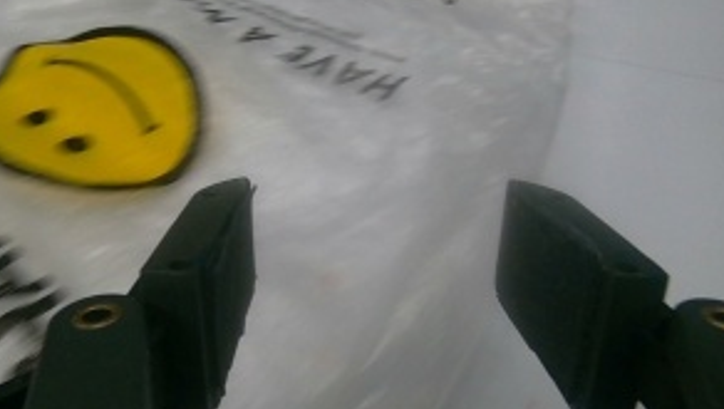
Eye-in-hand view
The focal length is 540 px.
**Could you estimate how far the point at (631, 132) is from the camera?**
19.9 cm.

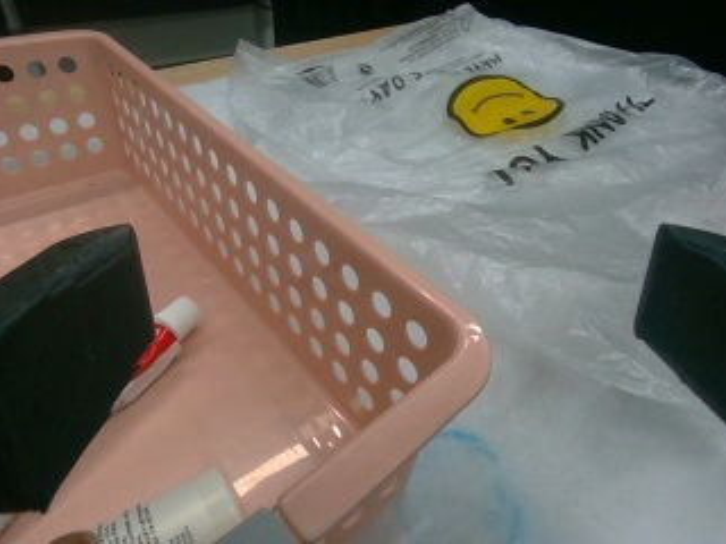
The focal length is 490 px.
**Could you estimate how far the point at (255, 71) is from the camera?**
45.7 cm.

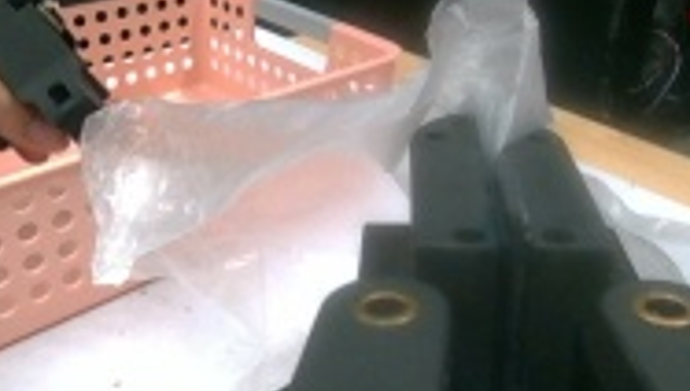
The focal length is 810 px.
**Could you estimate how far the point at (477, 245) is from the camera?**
7.9 cm.

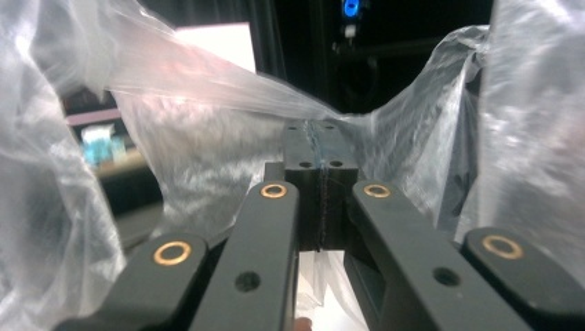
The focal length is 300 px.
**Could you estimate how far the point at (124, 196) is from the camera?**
144.7 cm.

